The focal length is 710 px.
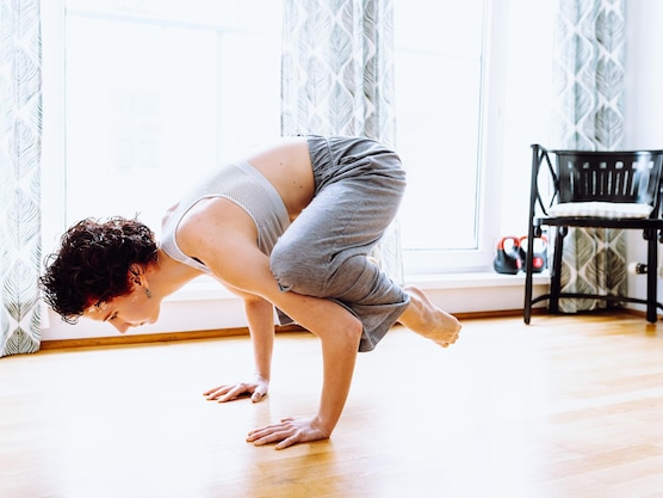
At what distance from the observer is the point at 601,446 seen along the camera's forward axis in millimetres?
1519

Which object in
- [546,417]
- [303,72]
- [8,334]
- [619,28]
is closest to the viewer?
[546,417]

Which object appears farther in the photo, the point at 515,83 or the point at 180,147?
the point at 515,83

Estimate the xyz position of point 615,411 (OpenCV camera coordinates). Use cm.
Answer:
(72, 41, 179)

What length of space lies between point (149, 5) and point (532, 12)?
195 centimetres

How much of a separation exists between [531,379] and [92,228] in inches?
52.2

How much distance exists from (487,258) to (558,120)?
2.45 feet

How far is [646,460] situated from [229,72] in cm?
215

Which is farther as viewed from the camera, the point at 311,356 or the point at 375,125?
the point at 375,125

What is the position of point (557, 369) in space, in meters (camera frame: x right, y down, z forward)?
(0.72, 0.38, 2.25)

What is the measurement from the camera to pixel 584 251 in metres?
3.36

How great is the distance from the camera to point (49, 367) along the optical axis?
2187mm

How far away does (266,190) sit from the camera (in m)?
1.57

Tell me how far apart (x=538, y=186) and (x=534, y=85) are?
604 millimetres

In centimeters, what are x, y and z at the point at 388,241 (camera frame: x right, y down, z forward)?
(24, -3, 295)

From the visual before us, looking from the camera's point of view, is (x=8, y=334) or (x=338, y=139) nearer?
(x=338, y=139)

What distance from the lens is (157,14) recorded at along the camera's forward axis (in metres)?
2.79

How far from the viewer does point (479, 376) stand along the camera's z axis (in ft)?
7.01

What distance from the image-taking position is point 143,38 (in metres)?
2.79

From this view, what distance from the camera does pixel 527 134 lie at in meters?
3.64

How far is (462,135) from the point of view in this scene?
3541 mm

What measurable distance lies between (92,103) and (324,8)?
3.19 feet

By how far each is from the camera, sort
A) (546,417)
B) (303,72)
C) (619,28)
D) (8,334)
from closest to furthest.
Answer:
1. (546,417)
2. (8,334)
3. (303,72)
4. (619,28)
